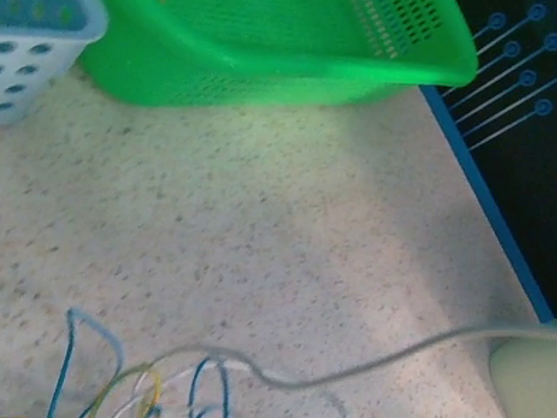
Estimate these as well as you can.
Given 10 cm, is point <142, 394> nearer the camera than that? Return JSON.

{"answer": false}

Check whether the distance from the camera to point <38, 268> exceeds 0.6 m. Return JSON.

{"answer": false}

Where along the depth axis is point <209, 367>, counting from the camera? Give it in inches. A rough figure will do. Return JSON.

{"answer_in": 12}

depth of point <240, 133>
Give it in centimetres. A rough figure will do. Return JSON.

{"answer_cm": 40}

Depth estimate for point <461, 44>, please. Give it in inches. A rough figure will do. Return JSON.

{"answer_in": 20}

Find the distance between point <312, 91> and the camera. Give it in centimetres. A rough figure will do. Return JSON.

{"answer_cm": 41}

